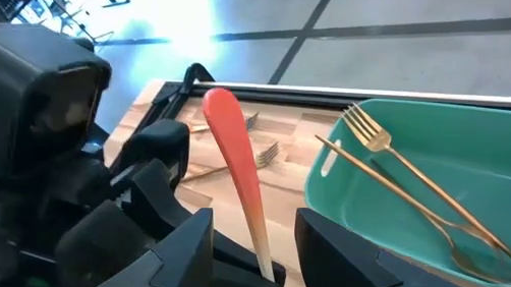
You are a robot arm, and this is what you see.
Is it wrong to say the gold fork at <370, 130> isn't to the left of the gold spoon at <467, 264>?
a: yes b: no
a: yes
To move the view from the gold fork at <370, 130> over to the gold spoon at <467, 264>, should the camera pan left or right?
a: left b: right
b: right
